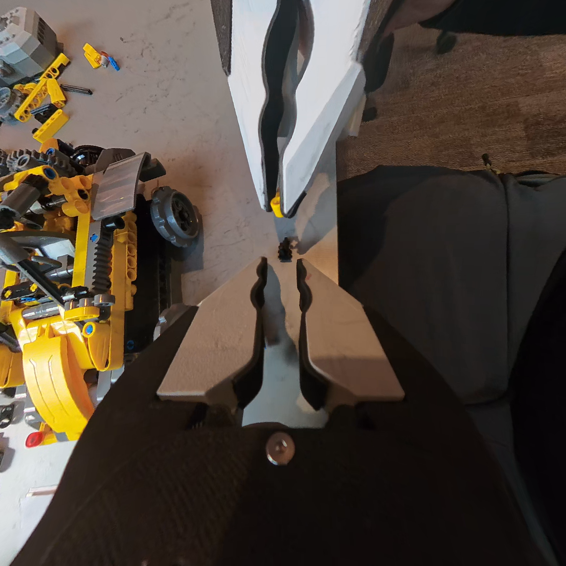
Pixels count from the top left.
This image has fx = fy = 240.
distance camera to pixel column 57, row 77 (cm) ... 26.8
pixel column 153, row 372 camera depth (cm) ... 6.9
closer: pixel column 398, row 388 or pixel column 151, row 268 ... pixel column 398, row 388
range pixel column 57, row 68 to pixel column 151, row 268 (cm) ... 31.4
